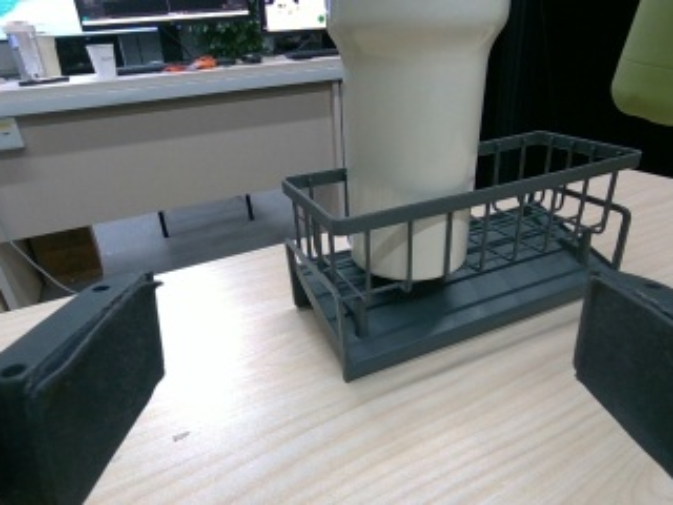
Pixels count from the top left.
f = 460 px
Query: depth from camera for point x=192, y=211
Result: Point x=192, y=211 sits about 2394 millimetres away.
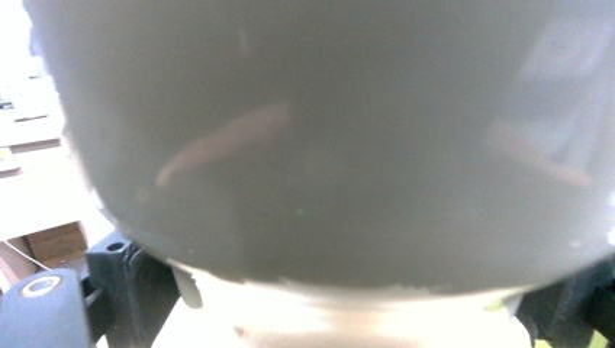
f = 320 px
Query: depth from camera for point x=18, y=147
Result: Point x=18, y=147 sits about 1105 millimetres away.
